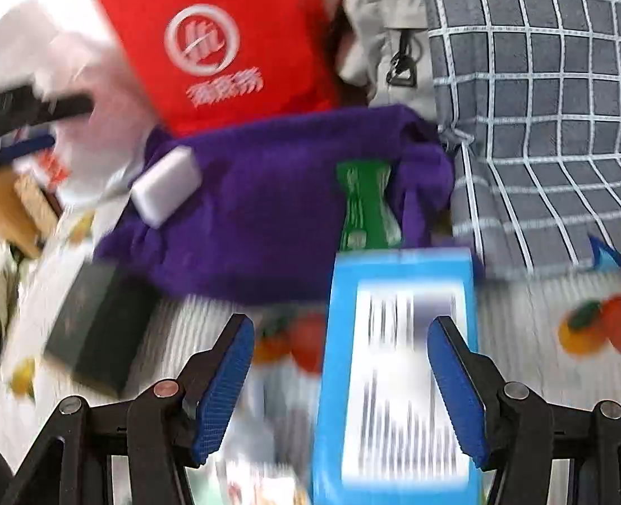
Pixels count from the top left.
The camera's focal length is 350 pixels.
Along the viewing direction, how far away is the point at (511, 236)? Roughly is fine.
Roughly 23cm
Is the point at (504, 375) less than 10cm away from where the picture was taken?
No
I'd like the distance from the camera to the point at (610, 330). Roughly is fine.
Roughly 18cm
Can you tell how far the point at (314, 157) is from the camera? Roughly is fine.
Roughly 37cm
